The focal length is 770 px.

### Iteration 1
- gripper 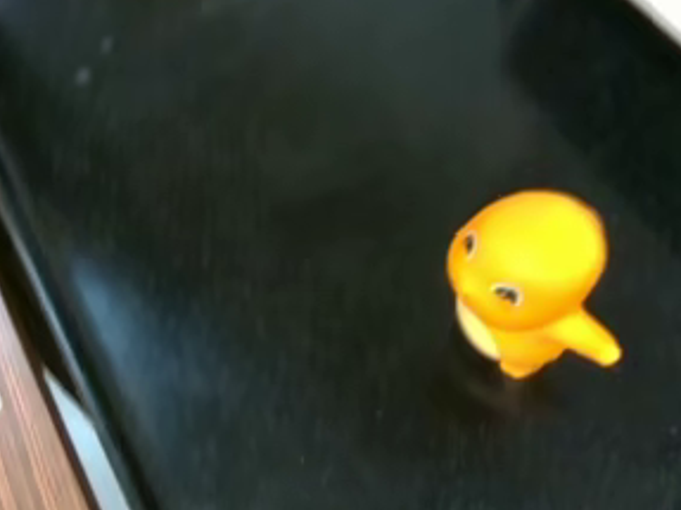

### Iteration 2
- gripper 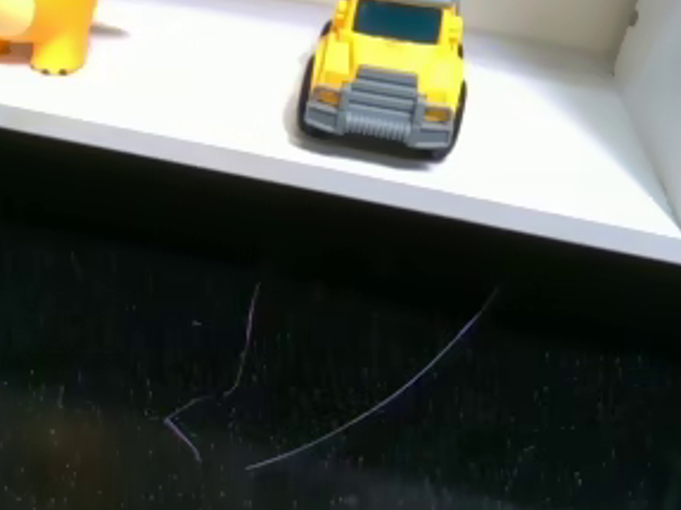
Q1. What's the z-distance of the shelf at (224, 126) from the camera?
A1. It's roughly 12.3 inches from the lens.

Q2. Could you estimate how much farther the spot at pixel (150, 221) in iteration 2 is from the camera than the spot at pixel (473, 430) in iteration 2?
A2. Around 3.3 inches, I think.

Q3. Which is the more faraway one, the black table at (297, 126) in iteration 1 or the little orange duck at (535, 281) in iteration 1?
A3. The farther one is the black table.

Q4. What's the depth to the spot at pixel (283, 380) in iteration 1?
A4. The camera is 17.7 inches from the spot at pixel (283, 380) in iteration 1.

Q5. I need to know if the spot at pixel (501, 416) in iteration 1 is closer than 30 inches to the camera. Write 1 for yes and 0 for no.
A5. 1

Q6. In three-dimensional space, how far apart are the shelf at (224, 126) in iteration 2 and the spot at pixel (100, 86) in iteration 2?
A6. Straight line: 2.4 inches.

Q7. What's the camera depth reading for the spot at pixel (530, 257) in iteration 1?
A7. 12.6 inches, roughly.

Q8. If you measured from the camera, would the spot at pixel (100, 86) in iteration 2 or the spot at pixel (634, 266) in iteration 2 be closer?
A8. Looks like the spot at pixel (100, 86) in iteration 2.

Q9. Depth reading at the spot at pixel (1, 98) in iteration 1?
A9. I'd say 21.6 inches.

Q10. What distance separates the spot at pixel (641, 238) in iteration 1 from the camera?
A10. Approximately 19.3 inches.

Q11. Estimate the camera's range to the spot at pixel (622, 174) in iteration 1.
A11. Around 20.1 inches.

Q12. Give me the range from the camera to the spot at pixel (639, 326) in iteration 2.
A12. Depth: 16.2 inches.

